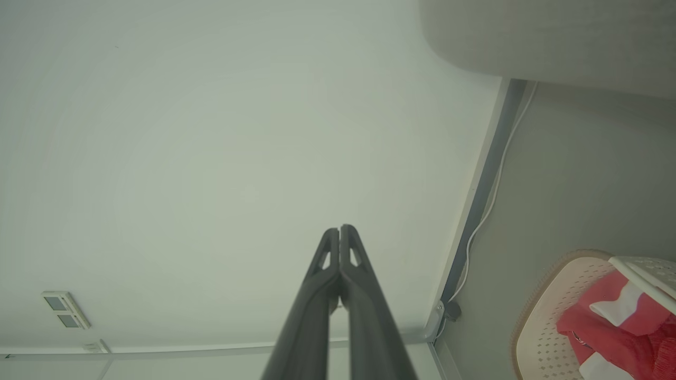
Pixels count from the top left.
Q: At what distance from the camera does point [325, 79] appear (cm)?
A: 57.5 cm.
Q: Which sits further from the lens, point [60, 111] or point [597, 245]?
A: Point [60, 111].
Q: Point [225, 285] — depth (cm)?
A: 83.6 cm.
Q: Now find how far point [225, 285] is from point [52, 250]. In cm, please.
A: 48.6 cm.
